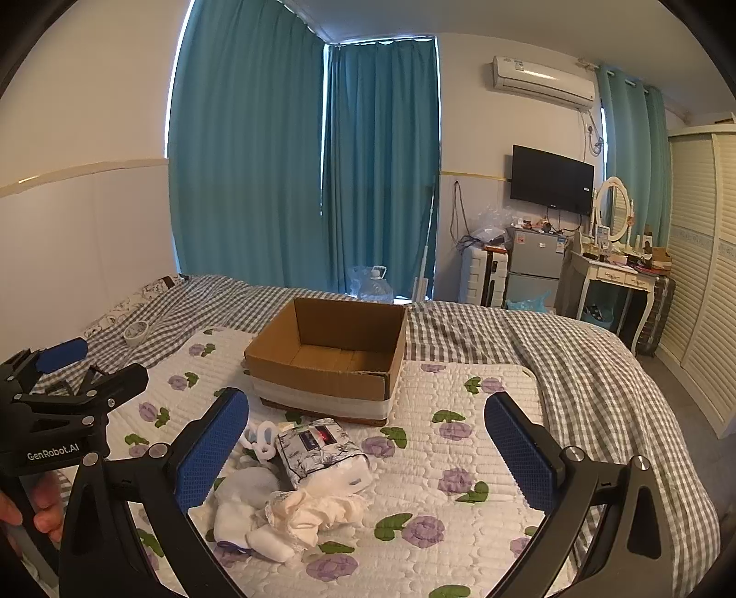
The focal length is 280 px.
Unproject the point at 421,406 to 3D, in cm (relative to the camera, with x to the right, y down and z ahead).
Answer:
(8.6, 15.6, 42.8)

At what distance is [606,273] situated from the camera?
4.726 ft

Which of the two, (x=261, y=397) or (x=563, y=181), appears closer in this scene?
(x=261, y=397)

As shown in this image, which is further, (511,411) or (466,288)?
(466,288)

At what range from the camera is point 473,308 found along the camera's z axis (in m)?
0.718

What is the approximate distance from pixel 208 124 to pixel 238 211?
49.5cm

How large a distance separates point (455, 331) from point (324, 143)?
2099mm

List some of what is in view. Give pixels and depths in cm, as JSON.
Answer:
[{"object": "white quilted mat", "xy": [460, 442], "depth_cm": 35.6}]

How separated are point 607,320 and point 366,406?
223.6cm

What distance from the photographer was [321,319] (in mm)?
541

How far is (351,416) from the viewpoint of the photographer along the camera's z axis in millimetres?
392

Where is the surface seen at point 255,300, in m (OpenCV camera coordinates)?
(-0.325, -0.025, 0.777)

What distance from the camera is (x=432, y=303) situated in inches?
29.21

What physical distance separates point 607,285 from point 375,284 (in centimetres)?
194.7

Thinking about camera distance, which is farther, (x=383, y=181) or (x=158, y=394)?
(x=383, y=181)

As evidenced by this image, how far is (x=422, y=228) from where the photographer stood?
7.265 ft

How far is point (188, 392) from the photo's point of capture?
446mm

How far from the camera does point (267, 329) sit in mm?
447
